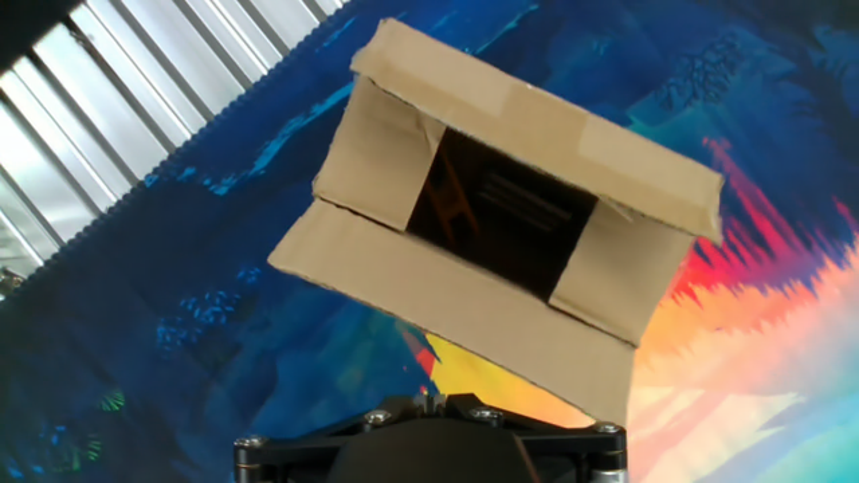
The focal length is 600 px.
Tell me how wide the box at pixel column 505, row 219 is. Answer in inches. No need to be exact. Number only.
6

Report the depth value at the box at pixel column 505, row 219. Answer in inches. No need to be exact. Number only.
18

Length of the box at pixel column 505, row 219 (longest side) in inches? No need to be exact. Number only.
8

